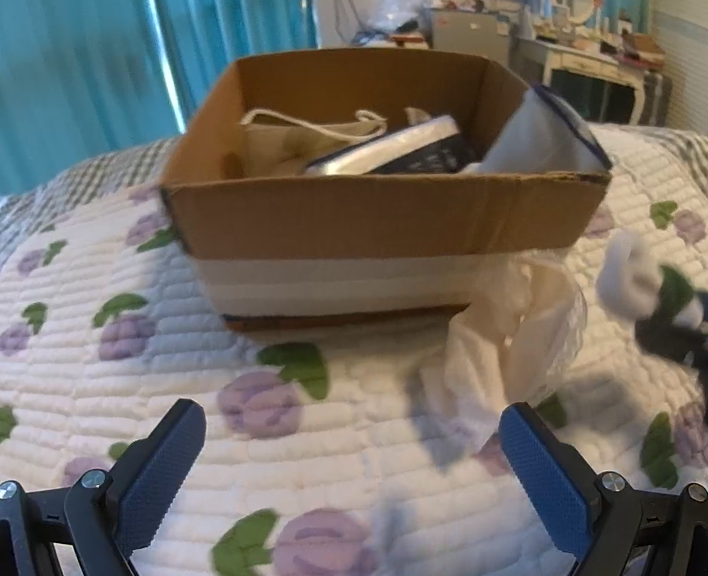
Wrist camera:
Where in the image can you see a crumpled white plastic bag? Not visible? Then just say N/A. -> (502, 342)
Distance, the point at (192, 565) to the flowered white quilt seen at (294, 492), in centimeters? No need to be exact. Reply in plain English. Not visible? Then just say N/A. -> It comes to 7cm.
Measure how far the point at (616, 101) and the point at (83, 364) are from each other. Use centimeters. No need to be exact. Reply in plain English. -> The distance is about 264cm.
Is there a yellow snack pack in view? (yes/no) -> No
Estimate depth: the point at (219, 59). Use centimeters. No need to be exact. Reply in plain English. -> 167cm or so.
